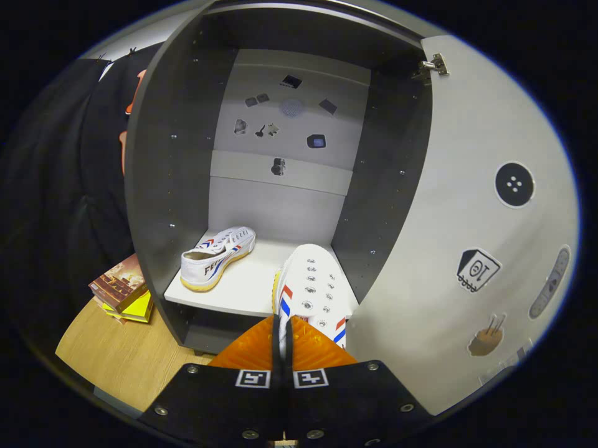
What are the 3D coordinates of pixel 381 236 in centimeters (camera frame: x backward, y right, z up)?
(-31.9, 13.7, -2.2)

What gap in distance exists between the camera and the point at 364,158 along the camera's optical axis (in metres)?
0.429

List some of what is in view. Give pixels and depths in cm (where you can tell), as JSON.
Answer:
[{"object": "wooden table", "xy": [122, 361]}, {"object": "hinge", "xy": [430, 65]}, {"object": "grey shoe cabinet", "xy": [178, 155], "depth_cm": 27.0}]

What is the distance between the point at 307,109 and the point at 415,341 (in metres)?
0.555

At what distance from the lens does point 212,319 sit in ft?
1.395

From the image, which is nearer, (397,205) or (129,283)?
(397,205)

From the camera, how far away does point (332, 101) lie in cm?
42.4

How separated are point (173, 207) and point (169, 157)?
0.313ft

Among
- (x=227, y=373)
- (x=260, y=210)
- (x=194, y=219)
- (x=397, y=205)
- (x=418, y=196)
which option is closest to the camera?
(x=227, y=373)

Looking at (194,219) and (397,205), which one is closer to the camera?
(397,205)

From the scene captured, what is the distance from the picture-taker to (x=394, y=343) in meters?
0.199

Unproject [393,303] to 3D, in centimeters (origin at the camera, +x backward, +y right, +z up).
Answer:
(-22.9, 12.7, -11.7)

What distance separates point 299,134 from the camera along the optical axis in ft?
1.484

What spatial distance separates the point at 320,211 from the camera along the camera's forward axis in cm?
52.6

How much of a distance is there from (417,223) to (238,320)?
0.469 meters

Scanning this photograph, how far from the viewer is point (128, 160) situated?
15.9 cm

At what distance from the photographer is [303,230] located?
54.6 cm

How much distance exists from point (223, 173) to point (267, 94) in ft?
0.839
